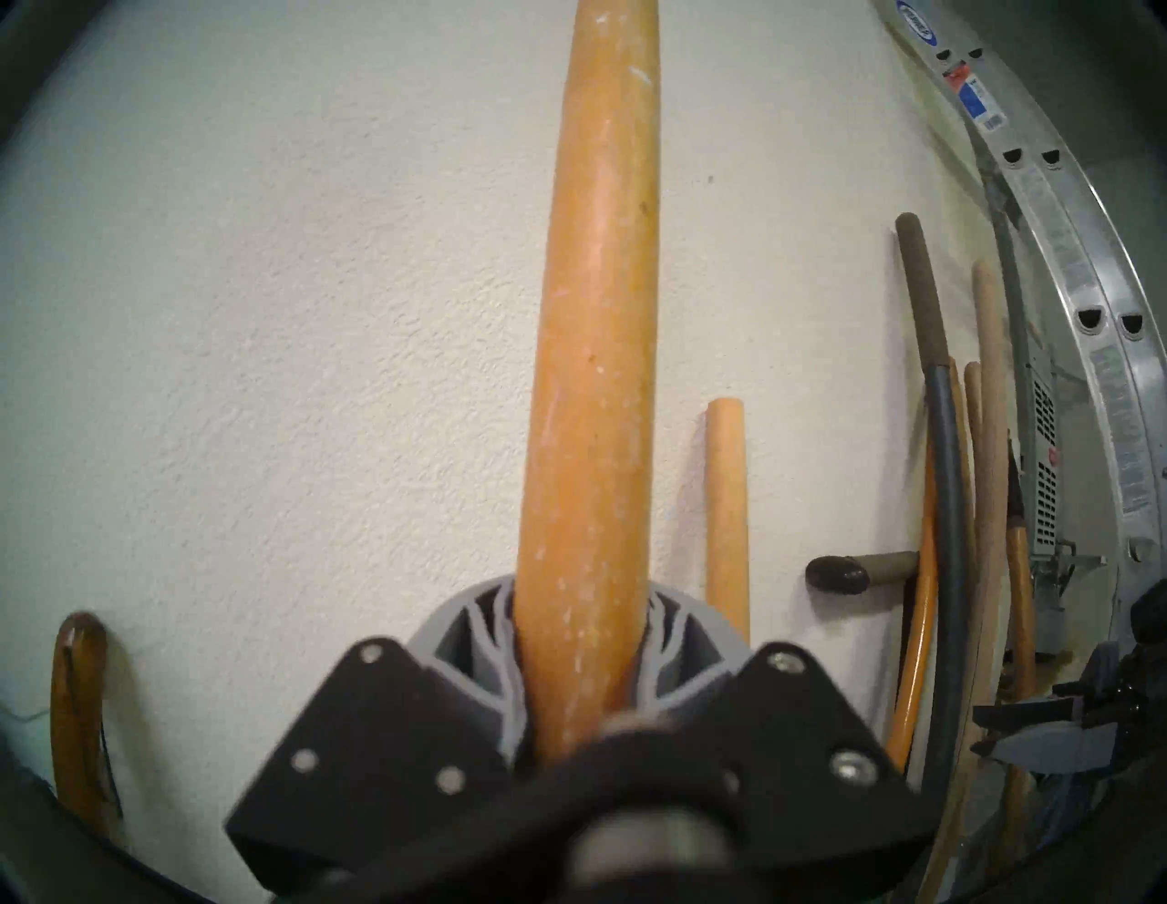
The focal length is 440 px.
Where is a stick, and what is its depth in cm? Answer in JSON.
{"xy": [581, 579], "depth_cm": 9.4}
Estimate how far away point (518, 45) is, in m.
0.312
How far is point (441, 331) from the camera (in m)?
0.277
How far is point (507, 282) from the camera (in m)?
0.299
